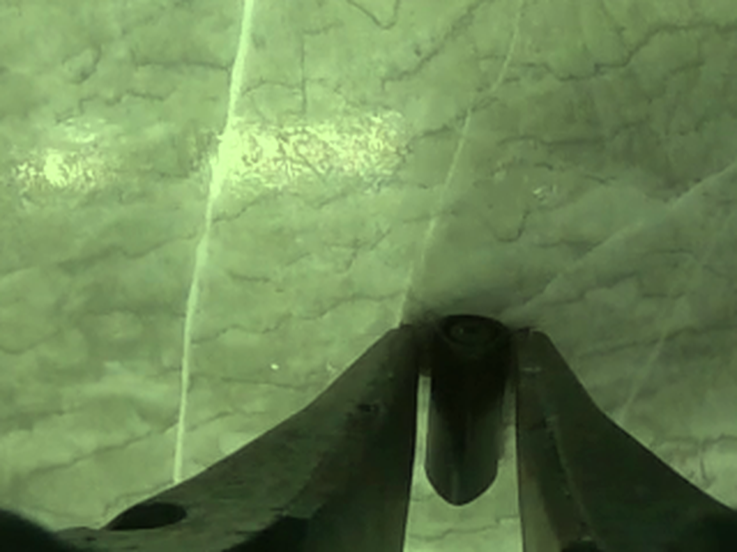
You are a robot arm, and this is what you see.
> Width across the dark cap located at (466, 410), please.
12 mm
